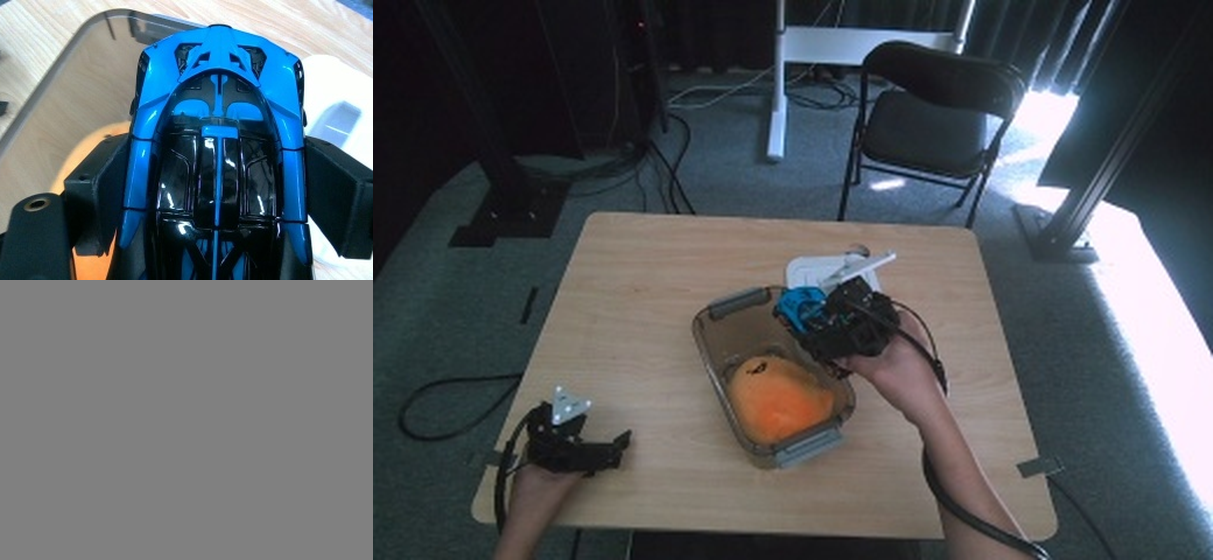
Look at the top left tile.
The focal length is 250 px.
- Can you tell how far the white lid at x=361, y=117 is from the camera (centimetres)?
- 31.8 centimetres
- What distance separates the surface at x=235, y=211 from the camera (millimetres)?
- 75 millimetres
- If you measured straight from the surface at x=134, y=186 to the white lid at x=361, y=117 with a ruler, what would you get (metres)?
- 0.341 metres
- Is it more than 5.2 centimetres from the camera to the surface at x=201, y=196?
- yes
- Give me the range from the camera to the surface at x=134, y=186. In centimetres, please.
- 7.8 centimetres
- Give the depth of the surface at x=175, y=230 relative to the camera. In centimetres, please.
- 7.5 centimetres
